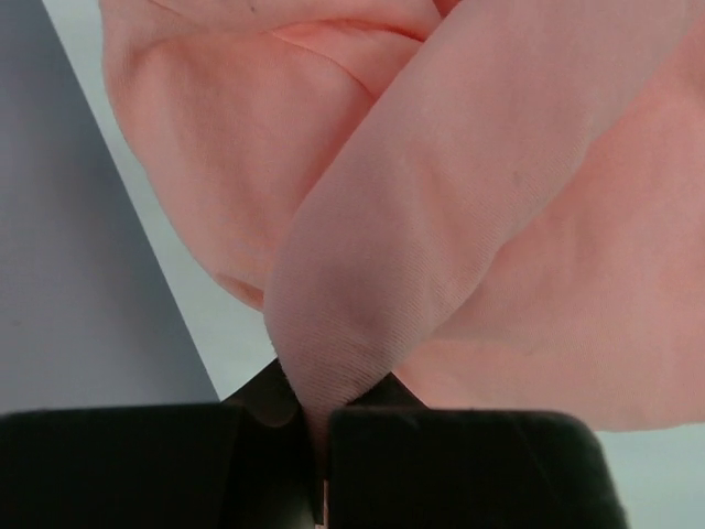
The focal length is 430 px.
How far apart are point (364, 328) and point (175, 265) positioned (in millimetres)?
181

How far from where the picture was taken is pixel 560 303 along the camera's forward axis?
0.508 feet

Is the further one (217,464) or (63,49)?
(63,49)

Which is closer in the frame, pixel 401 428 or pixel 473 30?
pixel 401 428

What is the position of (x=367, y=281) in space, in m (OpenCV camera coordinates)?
(0.003, 0.002, 0.093)

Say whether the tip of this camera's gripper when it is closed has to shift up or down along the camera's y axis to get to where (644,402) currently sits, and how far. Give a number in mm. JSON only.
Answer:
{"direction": "down", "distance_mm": 40}

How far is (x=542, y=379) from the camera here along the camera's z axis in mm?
175

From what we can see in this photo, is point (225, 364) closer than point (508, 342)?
No

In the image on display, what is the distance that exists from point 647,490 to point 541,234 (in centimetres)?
19.7

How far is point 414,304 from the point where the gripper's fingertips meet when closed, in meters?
0.056

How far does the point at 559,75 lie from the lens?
0.108m

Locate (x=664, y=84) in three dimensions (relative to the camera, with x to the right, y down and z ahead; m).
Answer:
(0.098, -0.059, 0.136)

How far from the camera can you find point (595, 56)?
10.9 cm

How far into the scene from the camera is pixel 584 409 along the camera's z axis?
186 mm

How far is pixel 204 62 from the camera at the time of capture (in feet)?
0.434

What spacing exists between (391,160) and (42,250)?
8.15 inches

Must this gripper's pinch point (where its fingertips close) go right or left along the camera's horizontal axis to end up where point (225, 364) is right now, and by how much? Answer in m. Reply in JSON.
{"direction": "left", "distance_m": 0.077}

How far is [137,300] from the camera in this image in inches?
10.37

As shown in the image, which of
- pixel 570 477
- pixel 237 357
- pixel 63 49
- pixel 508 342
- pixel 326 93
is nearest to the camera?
pixel 570 477

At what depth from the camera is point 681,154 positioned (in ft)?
0.472

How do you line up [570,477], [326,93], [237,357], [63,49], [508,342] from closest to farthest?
[570,477] → [326,93] → [508,342] → [63,49] → [237,357]

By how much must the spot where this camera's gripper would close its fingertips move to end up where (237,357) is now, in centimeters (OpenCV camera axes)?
(-6.7, 3.7, 11.6)

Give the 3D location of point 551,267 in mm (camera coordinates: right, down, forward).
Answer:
(68, -1, 149)

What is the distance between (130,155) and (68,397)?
5.20 inches

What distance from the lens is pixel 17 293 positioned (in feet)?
0.673

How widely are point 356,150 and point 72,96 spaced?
0.187 metres

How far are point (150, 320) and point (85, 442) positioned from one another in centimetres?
26.6
